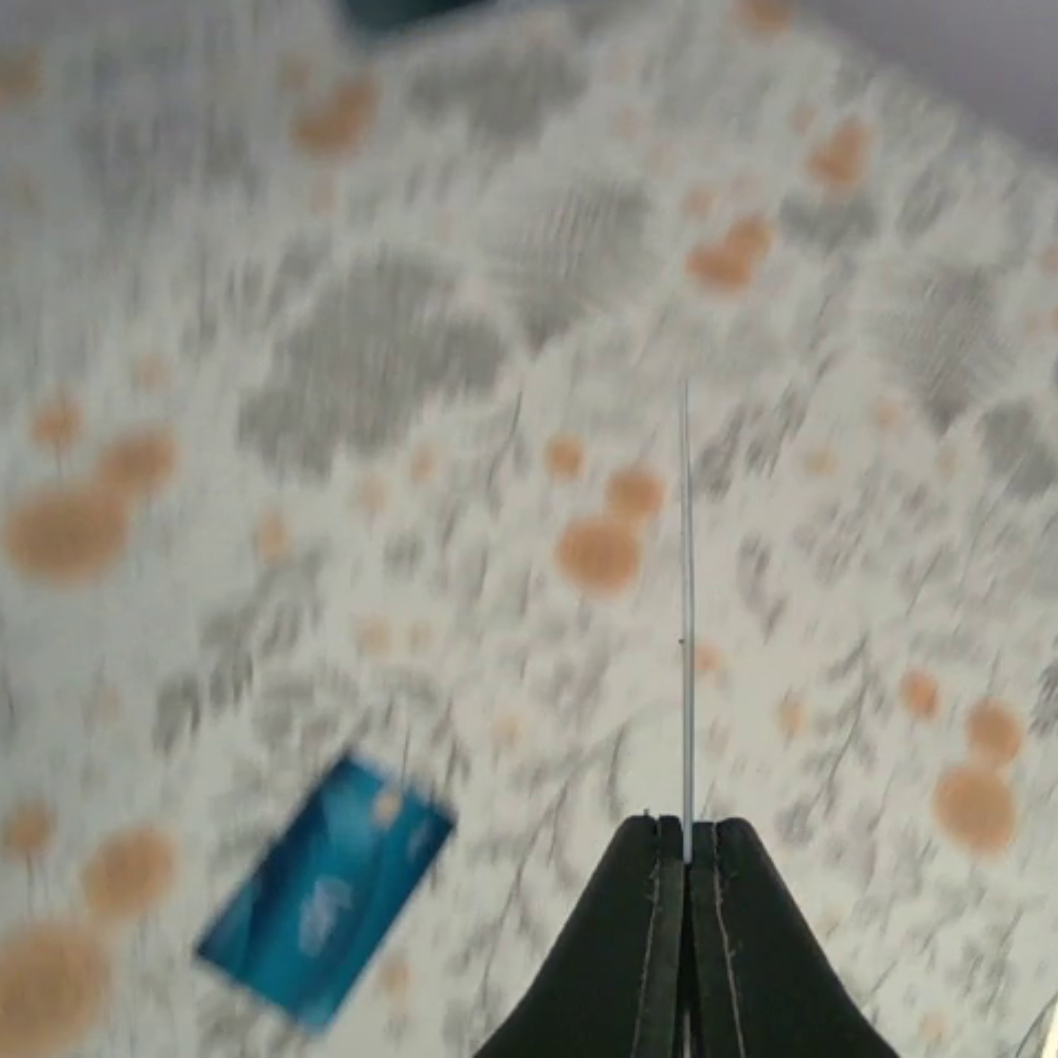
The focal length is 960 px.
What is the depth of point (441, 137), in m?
0.56
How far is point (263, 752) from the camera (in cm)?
36.0
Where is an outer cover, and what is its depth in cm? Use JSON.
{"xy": [294, 935], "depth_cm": 33.1}
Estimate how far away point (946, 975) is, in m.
0.38
